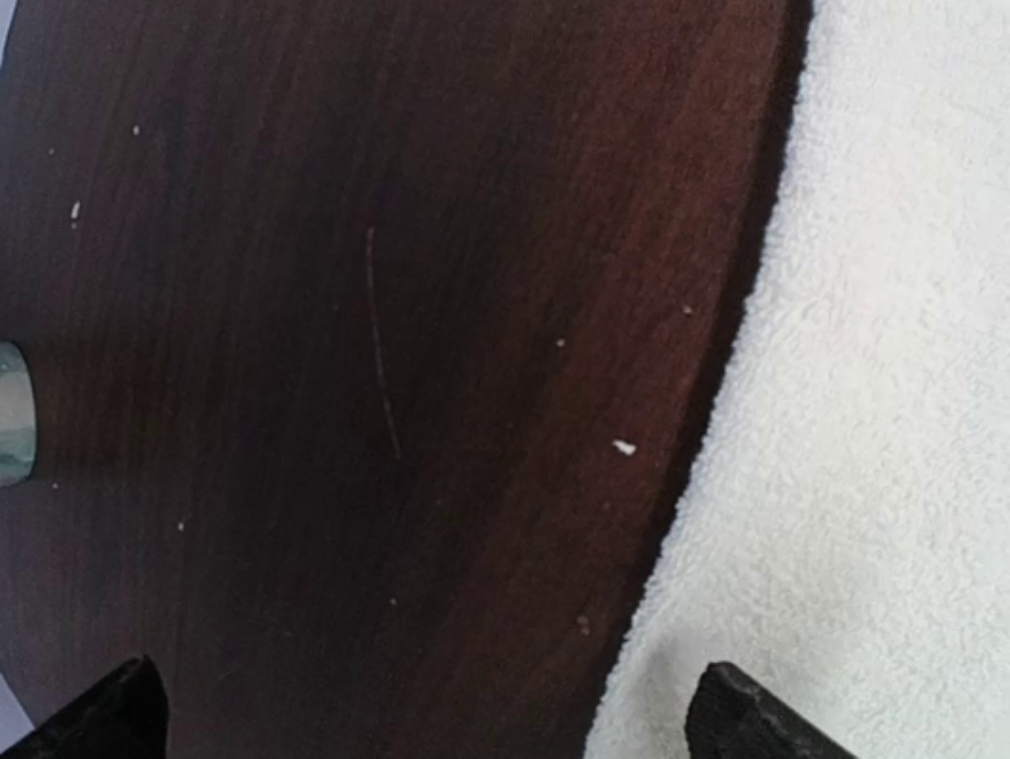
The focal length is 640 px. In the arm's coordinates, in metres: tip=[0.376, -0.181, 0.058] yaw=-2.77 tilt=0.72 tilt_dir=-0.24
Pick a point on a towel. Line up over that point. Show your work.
Towel: pixel (835, 553)
Where the gripper would land: (546, 620)
Offset right in the image ~ 0.057 m
Offset up in the image ~ 0.023 m
Image right, in the arm's axes = (cos(yaw), sin(yaw)) = (cos(-2.77), sin(-2.77)) = (-0.932, -0.363)
Image up, in the arm's axes = (-sin(yaw), cos(yaw)) = (0.363, -0.932)
Move = offset right * image right + offset up * image up = 0.057 * (-0.932, -0.363) + 0.023 * (0.363, -0.932) = (-0.045, -0.042) m
New position = tip + move = (0.376, -0.181) + (-0.045, -0.042) = (0.331, -0.223) m
Distance to move = sqrt((-0.045)**2 + (-0.042)**2) = 0.062 m
Lined up to begin with (within 0.02 m)? 0.062 >= 0.02, so no
